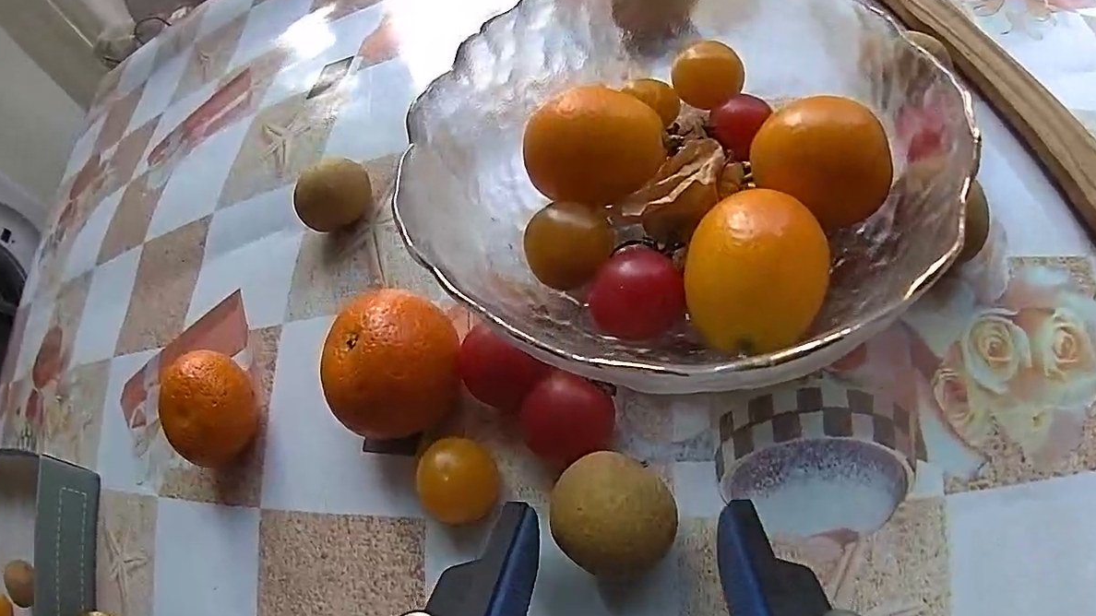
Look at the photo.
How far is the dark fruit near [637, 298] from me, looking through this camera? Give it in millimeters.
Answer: 124mm
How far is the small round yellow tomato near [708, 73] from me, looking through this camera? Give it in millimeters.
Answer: 140mm
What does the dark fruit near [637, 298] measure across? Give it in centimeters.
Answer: 2.2cm
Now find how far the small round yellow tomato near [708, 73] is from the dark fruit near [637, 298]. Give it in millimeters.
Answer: 72mm
